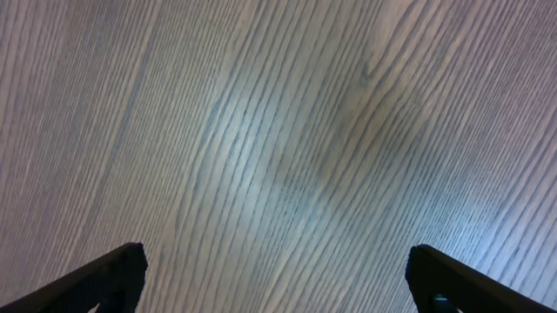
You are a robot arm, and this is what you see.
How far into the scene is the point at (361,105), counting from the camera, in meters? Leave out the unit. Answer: 0.263
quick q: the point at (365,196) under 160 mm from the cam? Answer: No.
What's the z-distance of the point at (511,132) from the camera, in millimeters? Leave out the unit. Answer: 250
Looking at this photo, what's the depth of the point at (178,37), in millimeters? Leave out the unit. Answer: 276
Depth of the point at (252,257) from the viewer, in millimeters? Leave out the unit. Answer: 286
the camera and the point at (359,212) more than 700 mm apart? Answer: No.
